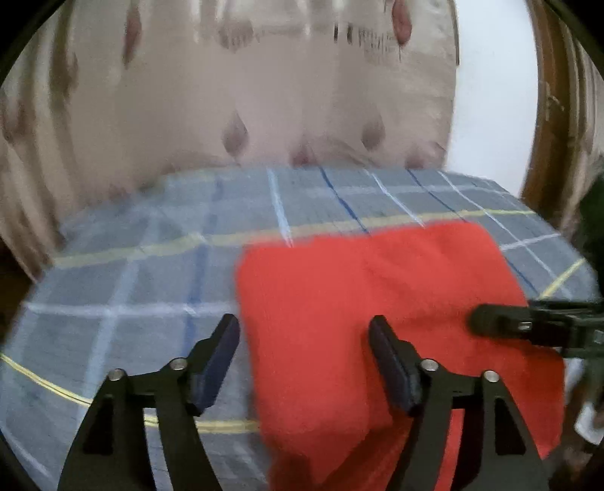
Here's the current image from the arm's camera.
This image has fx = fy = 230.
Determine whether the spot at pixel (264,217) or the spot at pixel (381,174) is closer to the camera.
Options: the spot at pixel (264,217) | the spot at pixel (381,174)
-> the spot at pixel (264,217)
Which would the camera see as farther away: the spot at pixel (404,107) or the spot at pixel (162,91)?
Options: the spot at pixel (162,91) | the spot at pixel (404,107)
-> the spot at pixel (404,107)
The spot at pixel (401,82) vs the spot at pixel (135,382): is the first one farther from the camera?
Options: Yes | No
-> Yes
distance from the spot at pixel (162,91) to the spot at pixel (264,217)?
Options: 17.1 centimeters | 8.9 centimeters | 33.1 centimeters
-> 33.1 centimeters
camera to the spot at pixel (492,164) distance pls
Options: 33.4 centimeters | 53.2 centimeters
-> 53.2 centimeters
